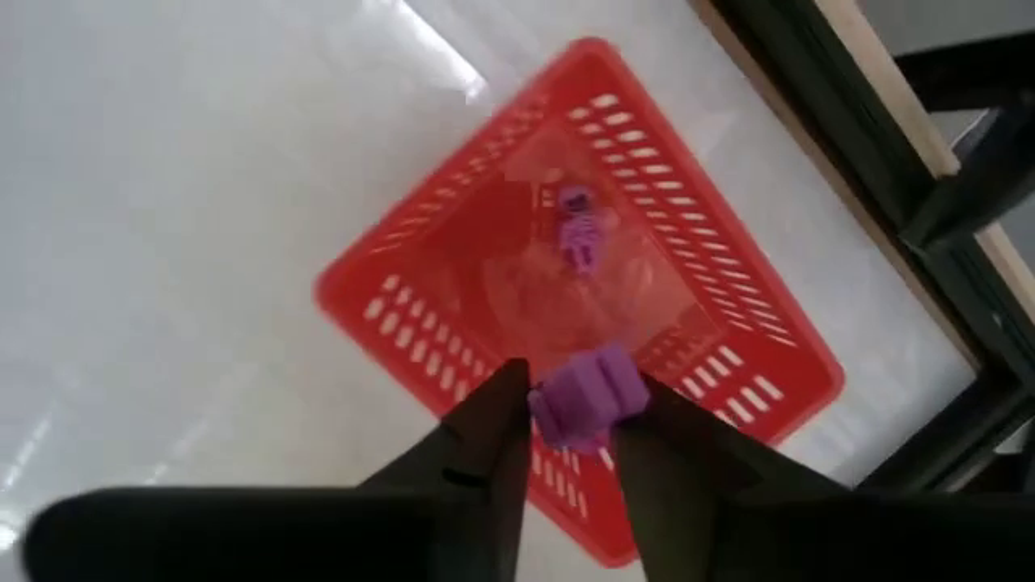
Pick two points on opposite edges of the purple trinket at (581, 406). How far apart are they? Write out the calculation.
Actual size ≈ 1.9 cm
Edge pixels: (542, 433), (636, 370)
Size in pixels = √((636 − 542)² + (433 − 370)²) = 113 px
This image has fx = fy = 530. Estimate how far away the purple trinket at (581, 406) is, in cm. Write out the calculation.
Depth = focal length × actual size / size in pixels = 530 × 1.9 / 113 = 8.9 cm
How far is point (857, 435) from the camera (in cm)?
27.0
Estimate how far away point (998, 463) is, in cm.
26.7
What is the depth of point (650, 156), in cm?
17.7
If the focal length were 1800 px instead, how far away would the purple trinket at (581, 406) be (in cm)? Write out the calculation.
Depth = focal length × actual size / size in pixels = 1800 × 1.9 / 113 = 30.3 cm
